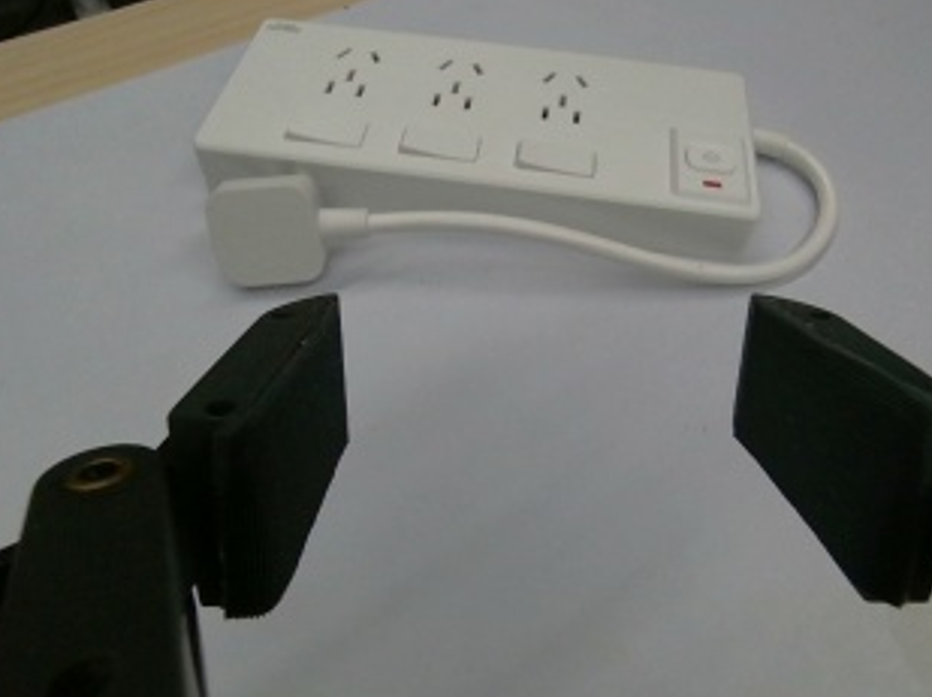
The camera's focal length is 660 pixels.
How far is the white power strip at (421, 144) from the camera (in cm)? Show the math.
Actual size ≈ 21.4 cm
Opposite edges: (201, 157), (749, 127)
Size in the image = sqrt((749 - 201)^2 + (157 - 127)^2) = 549 px
Distance = focal length * actual size / size in the image = 660 * 21.4 / 549 = 25.7 cm
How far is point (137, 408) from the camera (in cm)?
21.1
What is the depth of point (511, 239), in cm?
25.7
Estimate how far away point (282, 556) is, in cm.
7.9
